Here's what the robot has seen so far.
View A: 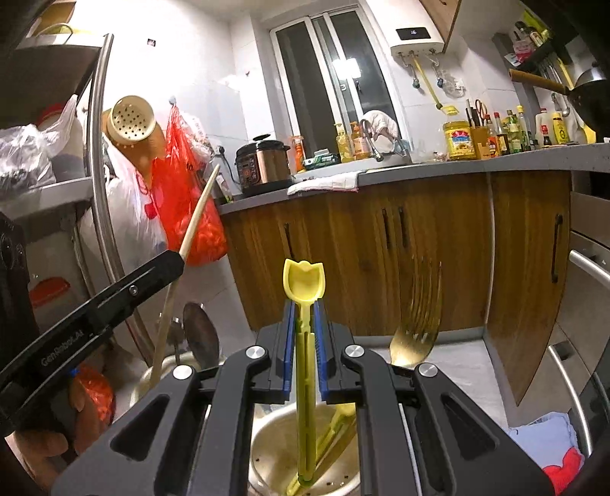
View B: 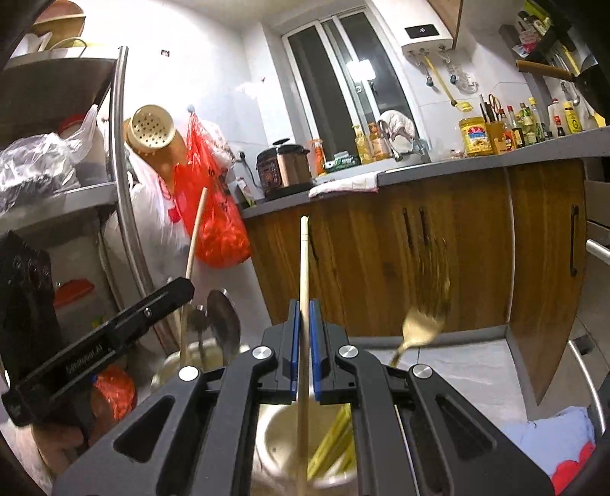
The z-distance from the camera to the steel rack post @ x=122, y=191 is 34.5 cm.
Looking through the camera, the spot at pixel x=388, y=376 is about 6.8 cm away.
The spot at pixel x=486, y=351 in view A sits 72.5 cm from the camera.
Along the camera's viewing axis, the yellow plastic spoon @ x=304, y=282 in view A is 13.4 cm out.
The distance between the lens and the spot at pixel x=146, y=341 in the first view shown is 36.5 cm.
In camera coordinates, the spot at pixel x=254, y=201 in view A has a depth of 98.1 cm.
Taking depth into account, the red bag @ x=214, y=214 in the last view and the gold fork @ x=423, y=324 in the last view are 87.2 cm apart.
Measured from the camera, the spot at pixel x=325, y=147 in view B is 154.6 cm away.
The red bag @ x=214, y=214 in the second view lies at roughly 86.1 cm from the camera.
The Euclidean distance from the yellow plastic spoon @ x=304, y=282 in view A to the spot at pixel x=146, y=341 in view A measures 41.9 cm.
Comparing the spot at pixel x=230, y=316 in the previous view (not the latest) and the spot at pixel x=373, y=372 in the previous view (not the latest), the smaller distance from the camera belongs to the spot at pixel x=373, y=372 in the previous view (not the latest).
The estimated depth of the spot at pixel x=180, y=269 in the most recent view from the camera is 69.7 cm.
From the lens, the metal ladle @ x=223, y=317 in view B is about 15.8 cm away.
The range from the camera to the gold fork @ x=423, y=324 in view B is 11.4 cm.
